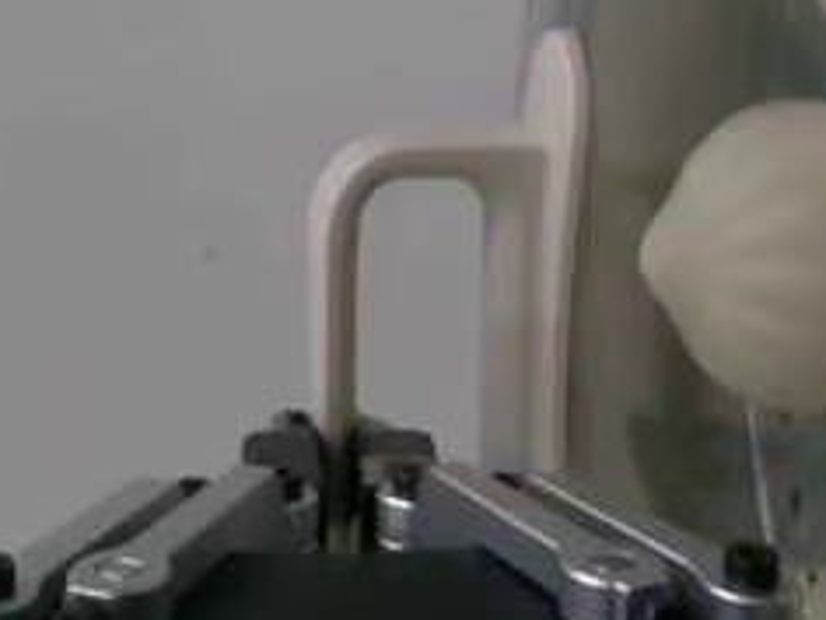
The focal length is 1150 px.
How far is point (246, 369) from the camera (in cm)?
55.5
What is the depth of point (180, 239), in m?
0.542
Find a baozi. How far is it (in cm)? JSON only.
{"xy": [771, 257], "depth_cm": 26.1}
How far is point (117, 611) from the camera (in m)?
0.150
